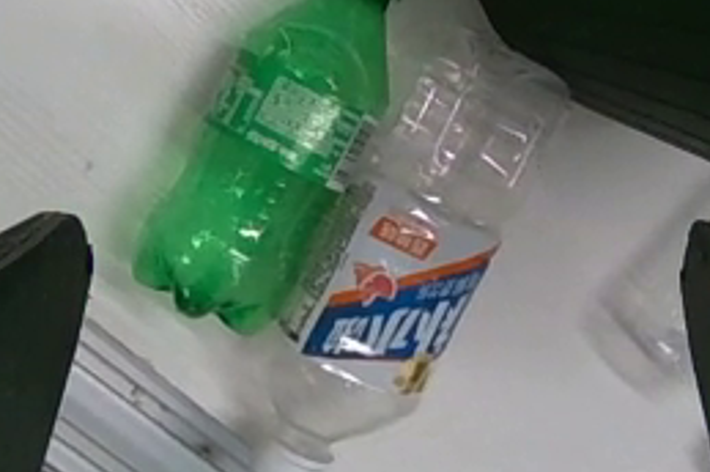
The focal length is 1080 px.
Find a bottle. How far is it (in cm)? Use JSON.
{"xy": [302, 102], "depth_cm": 39.5}
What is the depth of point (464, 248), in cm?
41.6
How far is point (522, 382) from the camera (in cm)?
50.5
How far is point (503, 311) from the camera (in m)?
0.50
